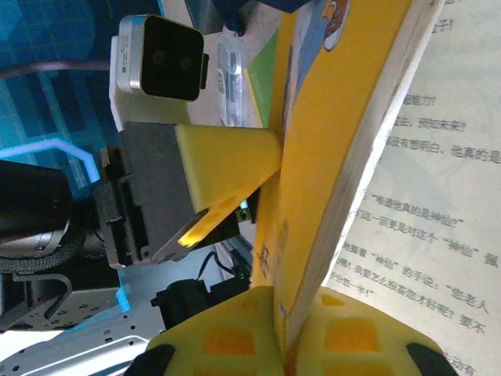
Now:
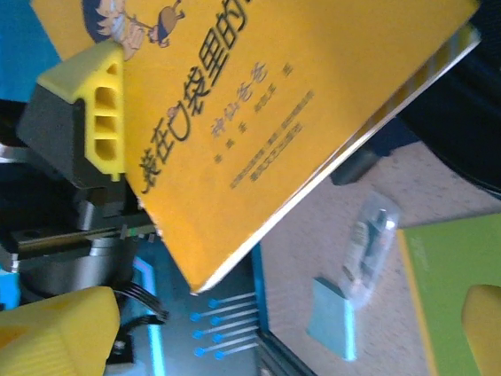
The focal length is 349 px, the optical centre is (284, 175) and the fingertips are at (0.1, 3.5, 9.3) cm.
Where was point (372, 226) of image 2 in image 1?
[227, 71]
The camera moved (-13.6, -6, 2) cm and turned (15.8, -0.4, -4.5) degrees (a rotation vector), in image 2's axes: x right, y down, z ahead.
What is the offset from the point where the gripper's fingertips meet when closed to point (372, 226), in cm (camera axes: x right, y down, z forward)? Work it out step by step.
In image 1: (227, 71)
Lens distortion: small
With the camera's turn undone = (227, 71) rotated by (-15.8, 0.4, 4.5) degrees = (236, 166)
Shift in x = 236 - 372 = -136 px
Pixels from centre = 236 - 284 = -48 px
Depth = (focal length * move right - pixels from centre * move ahead) / shift = (349 * (-13.6) - (-48) * 2) / (-136) = (-4746.4 - (-96)) / (-136) = -4650.4 / (-136) = 34.2 cm
Right of the camera = (x - centre x) * depth / focal length = (372 - 284) * 34.2 / 349 = 8.6 cm
Down from the camera = (y - centre y) * depth / focal length = (226 - 175) * 34.2 / 349 = 5.0 cm
Offset = (right, down, depth) - fingertips = (8.6, 5.0, 34.2) - (0.1, 3.5, 9.3) = (8.5, 1.5, 24.9) cm
Is that point where the fingertips would close? no
